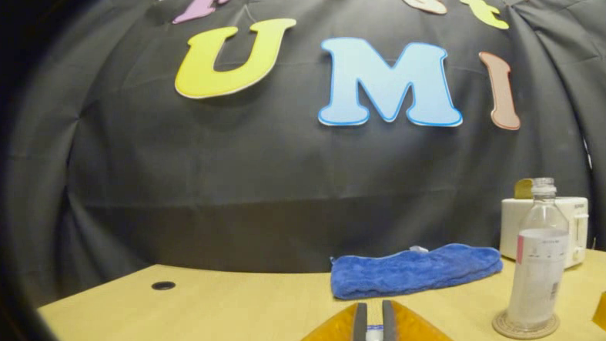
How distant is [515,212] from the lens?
439 millimetres

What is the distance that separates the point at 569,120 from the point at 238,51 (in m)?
1.29

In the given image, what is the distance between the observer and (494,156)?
0.57 meters

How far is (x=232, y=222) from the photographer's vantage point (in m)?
0.60

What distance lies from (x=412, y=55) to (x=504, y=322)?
782 mm

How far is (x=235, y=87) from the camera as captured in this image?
622 mm

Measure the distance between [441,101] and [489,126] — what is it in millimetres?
188

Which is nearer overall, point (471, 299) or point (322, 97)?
point (471, 299)

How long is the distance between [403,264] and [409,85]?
539mm

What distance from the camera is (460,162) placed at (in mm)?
577

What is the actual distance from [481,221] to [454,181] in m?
0.17

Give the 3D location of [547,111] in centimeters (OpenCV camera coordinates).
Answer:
(89.1, -30.6, 56.5)

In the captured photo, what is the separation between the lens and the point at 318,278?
21.17 inches

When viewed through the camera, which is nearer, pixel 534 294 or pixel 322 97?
pixel 534 294

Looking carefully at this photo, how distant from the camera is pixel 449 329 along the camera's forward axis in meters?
0.22

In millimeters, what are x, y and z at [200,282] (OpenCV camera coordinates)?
(-268, 289, 506)

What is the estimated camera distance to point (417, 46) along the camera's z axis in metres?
0.63

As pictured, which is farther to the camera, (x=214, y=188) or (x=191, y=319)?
(x=214, y=188)

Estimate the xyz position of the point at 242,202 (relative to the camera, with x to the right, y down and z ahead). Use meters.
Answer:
(-0.152, 0.087, 0.600)

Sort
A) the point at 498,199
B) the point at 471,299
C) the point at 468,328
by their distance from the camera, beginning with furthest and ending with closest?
the point at 498,199, the point at 471,299, the point at 468,328

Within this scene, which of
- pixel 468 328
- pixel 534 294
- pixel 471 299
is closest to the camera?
pixel 534 294

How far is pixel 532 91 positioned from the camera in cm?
58.9

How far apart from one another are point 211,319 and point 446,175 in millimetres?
662
